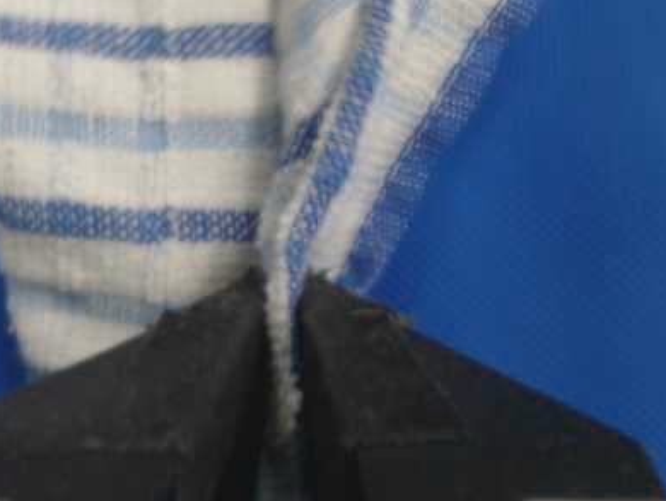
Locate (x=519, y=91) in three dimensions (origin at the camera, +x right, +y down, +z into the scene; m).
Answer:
(0.029, -0.025, 0.173)

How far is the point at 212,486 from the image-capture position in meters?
0.10

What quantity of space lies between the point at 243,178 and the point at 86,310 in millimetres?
31

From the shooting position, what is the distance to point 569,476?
0.09 metres

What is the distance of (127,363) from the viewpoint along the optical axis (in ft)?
0.37

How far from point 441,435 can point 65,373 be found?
0.136ft

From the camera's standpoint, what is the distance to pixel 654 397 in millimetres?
174

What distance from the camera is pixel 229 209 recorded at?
16.0 cm

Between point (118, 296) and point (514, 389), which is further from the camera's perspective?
point (118, 296)

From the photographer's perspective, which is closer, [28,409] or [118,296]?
[28,409]

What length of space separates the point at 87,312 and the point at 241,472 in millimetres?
46

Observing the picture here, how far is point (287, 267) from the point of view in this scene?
0.458 ft

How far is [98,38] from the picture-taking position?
15.9 cm

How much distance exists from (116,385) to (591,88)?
0.328 feet

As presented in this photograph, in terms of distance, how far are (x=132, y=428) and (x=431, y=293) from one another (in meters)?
0.09

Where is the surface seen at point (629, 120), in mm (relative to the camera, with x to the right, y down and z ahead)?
(47, -20, 174)

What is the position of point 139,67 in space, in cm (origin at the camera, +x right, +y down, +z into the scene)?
(-2.9, -2.7, 16.0)

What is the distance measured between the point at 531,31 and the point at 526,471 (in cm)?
9.9

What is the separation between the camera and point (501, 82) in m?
0.17

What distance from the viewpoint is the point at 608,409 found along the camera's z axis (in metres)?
0.17
